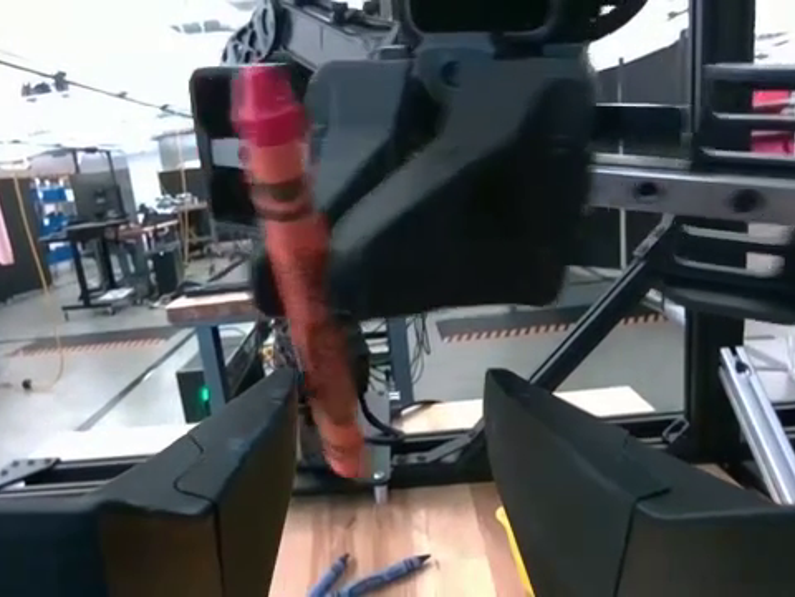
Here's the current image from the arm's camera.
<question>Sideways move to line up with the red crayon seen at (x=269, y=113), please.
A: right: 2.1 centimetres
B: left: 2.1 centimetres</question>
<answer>B</answer>
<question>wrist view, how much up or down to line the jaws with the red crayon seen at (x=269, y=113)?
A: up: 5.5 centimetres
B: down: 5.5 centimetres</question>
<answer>A</answer>
